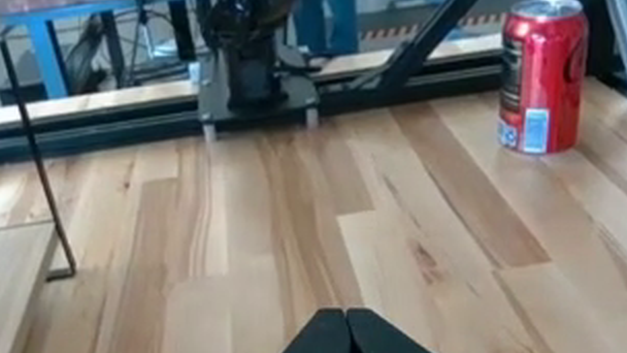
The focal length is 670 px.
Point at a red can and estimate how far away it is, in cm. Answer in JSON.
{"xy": [545, 29], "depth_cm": 52.0}
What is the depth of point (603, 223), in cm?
48.2
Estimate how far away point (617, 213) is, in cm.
49.0
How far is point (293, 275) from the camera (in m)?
0.473
